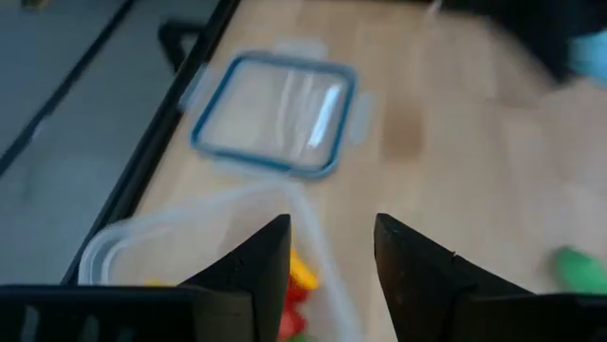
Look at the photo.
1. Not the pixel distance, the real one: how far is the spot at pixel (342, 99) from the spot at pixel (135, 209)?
25.8 cm.
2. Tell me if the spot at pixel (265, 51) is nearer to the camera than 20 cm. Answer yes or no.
No.
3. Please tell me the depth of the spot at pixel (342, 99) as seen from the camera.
37.1 cm.
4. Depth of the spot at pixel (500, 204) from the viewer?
30.6 cm.
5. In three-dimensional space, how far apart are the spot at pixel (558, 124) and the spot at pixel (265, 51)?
37.4 cm.
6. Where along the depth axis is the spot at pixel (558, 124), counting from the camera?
35.6 cm.
